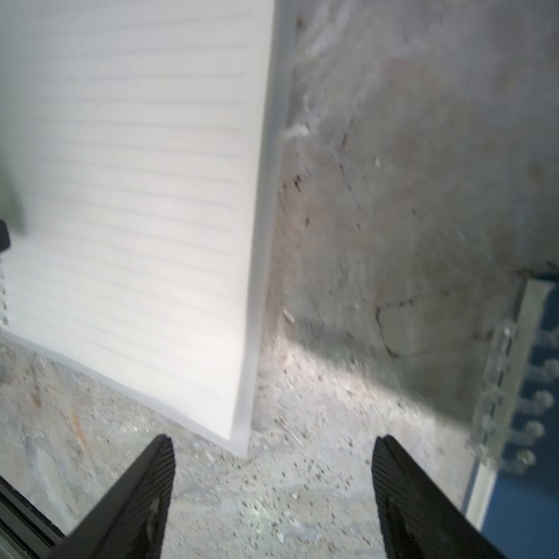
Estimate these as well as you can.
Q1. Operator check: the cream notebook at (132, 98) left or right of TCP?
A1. left

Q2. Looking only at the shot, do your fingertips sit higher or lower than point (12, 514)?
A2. higher

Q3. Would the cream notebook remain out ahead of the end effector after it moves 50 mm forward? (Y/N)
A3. Y

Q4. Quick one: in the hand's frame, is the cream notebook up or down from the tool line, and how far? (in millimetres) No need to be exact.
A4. up by 91

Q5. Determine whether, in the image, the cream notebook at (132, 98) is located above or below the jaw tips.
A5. above

